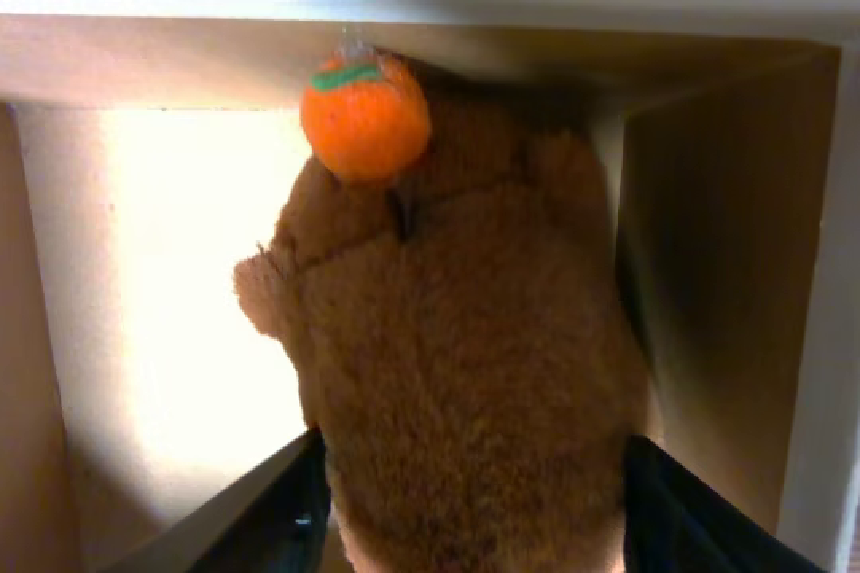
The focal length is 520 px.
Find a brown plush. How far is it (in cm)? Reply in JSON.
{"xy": [433, 296], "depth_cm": 8.8}
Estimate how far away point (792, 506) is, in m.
0.080
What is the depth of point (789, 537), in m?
0.081
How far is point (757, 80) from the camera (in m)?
0.088
